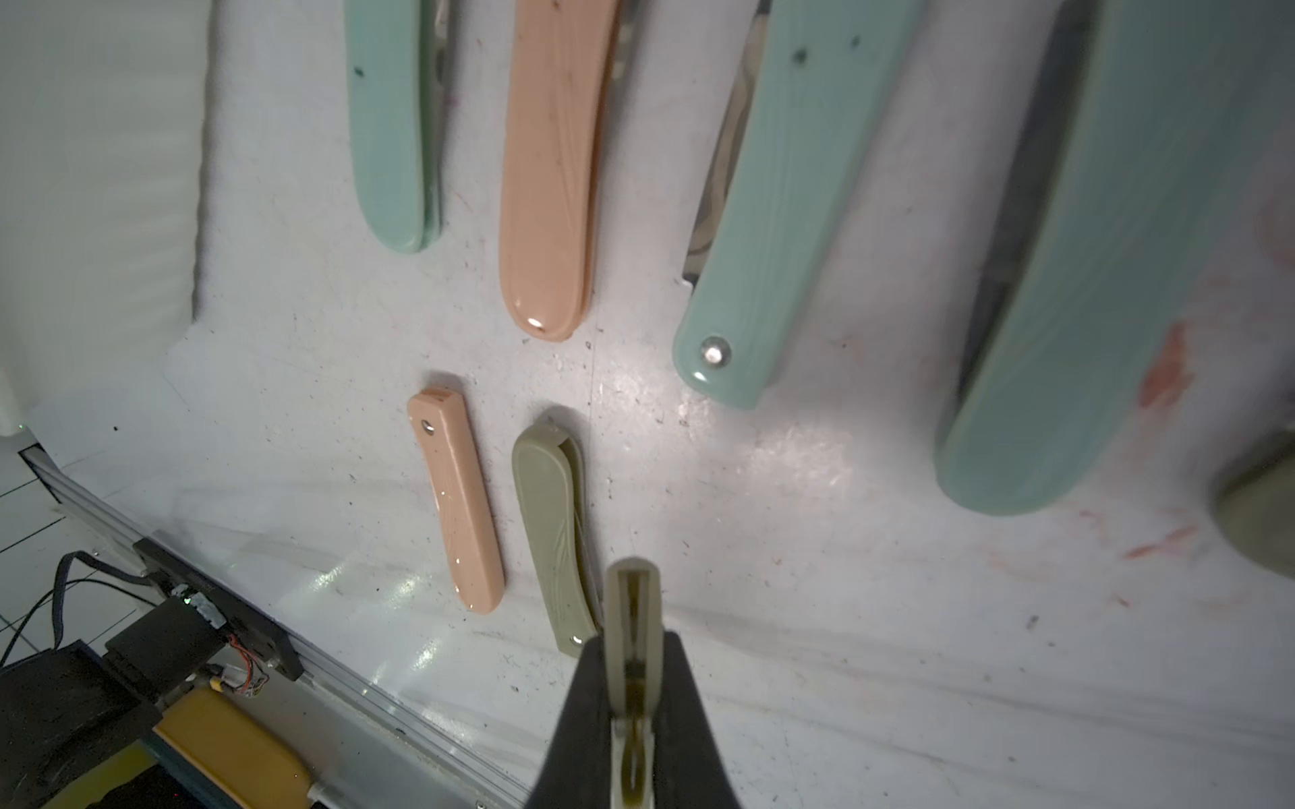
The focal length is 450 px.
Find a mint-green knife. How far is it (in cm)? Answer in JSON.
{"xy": [825, 52], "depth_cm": 6.7}
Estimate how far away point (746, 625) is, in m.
0.144
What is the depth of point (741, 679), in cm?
15.7
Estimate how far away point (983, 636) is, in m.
0.111
